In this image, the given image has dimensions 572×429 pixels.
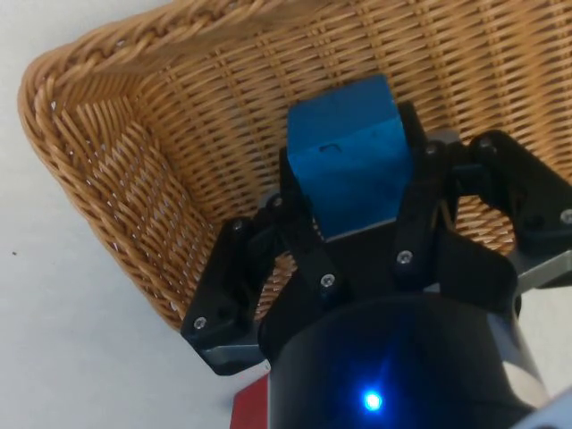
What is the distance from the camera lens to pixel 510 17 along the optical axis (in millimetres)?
244

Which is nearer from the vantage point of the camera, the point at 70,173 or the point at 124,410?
the point at 70,173

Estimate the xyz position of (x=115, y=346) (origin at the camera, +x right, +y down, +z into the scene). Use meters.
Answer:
(-0.136, 0.097, 0.433)

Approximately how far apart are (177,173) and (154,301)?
7.2 centimetres

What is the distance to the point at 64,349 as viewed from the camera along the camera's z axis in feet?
1.438

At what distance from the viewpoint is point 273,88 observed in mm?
272

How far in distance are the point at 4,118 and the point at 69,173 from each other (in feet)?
0.305

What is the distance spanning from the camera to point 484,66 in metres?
0.260

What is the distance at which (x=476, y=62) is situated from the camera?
25.8cm

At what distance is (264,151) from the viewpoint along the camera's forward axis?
0.293m

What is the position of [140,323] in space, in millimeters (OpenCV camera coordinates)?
(-111, 76, 414)

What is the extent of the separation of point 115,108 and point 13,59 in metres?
0.068

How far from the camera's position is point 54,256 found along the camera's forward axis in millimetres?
375

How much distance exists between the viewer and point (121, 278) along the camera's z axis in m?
0.385

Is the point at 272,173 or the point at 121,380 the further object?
the point at 121,380

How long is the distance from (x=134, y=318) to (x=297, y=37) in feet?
0.828

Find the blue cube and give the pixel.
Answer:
(350, 158)

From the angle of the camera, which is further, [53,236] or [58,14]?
[53,236]
